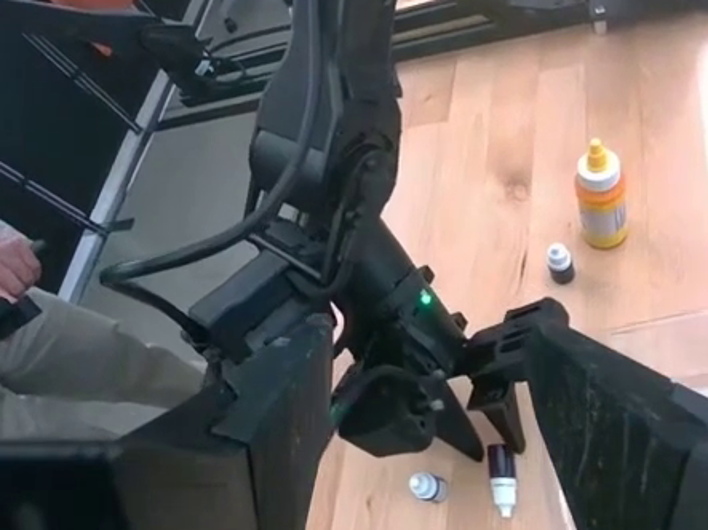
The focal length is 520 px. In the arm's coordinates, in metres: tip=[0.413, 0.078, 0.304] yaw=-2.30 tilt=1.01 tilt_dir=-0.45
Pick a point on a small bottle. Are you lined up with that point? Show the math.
Small bottle: pixel (598, 168)
Going straight down, the gripper lands at: (579, 526)
Offset right in the picture ≈ 0.065 m
Offset up in the picture ≈ 0.207 m
Picture right, in the arm's axes = (cos(yaw), sin(yaw)) = (cos(-2.30), sin(-2.30)) = (-0.666, -0.746)
Picture up, in the arm's axes = (-sin(yaw), cos(yaw)) = (0.746, -0.666)
Move = offset right × picture right + offset up × picture up = 0.065 × (-0.666, -0.746) + 0.207 × (0.746, -0.666) = (0.111, -0.186) m
Goal = tip + move = (0.413, 0.078) + (0.111, -0.186) = (0.524, -0.108) m
Distance to move = √(0.111² + (-0.186)²) = 0.217 m
Lined up (within 0.02 m)? 0.217 ≥ 0.02, so no
